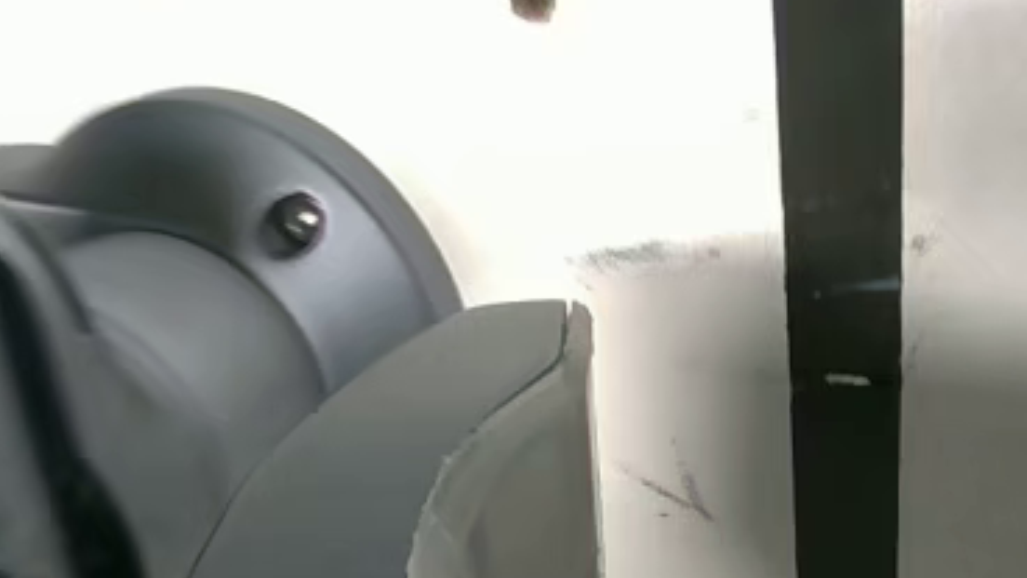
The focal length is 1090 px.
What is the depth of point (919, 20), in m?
0.17
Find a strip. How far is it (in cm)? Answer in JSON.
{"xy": [838, 277], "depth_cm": 19.1}
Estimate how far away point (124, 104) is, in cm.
20.9
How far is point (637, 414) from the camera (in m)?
0.22
